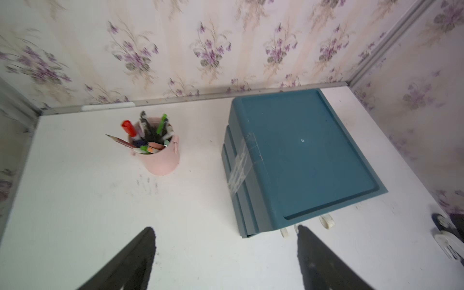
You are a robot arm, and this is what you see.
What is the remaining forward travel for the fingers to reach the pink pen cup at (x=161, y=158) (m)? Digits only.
0.249
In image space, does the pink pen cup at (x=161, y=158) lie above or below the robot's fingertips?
above
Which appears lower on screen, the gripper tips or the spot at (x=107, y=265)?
the spot at (x=107, y=265)
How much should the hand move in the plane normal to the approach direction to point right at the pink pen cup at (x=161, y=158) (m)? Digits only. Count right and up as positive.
-0.152, -0.106
